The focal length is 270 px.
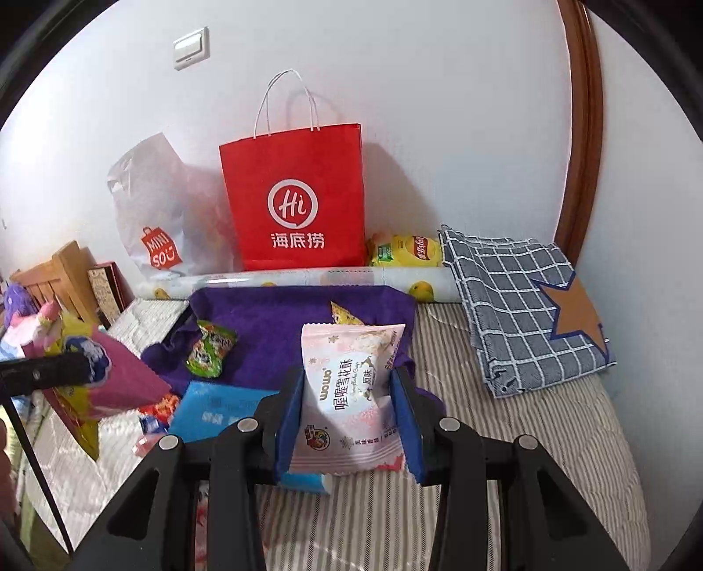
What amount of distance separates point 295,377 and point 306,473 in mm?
42

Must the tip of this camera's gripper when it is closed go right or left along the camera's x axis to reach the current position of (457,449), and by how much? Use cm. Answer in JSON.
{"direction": "right", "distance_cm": 3.1}

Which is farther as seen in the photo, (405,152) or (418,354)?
(405,152)

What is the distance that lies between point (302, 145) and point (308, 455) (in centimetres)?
38.0

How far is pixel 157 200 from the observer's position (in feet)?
1.17

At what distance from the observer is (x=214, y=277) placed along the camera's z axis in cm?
43.8

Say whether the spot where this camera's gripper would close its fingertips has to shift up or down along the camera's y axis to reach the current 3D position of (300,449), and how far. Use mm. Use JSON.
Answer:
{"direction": "down", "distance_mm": 23}

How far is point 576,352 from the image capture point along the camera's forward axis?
0.28m

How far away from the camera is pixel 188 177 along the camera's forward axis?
1.294 feet

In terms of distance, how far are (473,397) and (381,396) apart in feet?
0.78

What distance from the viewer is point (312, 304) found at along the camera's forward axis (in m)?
0.42

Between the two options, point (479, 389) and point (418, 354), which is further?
point (418, 354)

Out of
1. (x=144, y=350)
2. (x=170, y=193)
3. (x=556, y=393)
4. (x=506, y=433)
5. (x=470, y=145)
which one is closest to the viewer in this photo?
(x=506, y=433)

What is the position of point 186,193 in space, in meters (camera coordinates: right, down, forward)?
(-0.288, -0.200, 0.394)

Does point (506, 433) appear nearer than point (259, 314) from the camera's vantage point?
Yes

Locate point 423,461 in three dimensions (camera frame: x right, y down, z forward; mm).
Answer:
(22, 45, 67)

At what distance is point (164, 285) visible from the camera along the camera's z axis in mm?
445

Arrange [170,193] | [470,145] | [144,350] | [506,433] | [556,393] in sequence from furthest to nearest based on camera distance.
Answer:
1. [470,145]
2. [170,193]
3. [144,350]
4. [556,393]
5. [506,433]

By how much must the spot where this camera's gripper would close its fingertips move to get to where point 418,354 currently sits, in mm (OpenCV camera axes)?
(94, 29, 218)

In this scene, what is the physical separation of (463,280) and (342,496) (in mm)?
310

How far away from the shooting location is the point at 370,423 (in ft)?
0.32

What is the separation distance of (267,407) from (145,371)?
0.14m

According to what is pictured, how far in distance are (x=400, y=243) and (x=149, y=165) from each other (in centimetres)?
48.5

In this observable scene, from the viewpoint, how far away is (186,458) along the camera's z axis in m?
0.06

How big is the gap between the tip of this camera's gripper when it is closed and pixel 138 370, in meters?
0.16

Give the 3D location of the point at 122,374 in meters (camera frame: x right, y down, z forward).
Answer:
(-0.162, 0.050, 0.139)

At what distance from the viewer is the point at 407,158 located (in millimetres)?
439
